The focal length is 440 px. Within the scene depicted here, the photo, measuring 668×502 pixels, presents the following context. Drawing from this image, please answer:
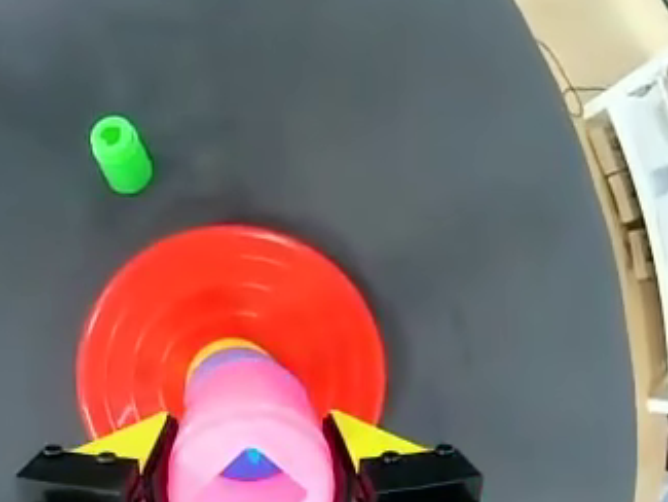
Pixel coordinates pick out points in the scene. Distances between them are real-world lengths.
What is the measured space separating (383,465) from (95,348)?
6.91 inches

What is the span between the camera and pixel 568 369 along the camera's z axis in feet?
0.965

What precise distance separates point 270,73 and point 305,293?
151 millimetres

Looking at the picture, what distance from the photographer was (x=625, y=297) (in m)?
1.218

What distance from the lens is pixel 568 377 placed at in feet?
0.962

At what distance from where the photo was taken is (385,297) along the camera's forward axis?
0.265 m

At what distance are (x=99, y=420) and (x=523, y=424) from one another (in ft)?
0.905

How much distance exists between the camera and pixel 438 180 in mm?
290

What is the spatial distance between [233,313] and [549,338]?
0.230 meters

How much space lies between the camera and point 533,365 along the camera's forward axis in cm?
28.6

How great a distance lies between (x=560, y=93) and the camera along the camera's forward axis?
344 mm

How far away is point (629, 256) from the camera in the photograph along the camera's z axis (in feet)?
4.114

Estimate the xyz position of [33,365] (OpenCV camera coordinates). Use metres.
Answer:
(-0.172, 0.067, 0.203)

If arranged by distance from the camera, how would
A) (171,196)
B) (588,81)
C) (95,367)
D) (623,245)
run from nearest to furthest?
(95,367) < (171,196) < (623,245) < (588,81)

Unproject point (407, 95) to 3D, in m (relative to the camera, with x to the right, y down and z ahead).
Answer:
(0.056, -0.111, 0.297)

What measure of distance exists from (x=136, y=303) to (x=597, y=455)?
0.372 metres

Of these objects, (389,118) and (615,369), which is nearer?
(389,118)

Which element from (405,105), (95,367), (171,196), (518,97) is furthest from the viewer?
(518,97)

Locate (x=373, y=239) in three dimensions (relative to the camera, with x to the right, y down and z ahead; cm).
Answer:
(2.4, -0.7, 26.9)

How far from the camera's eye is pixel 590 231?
0.323 meters

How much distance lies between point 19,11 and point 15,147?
0.421 ft

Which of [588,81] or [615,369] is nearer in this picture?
[615,369]
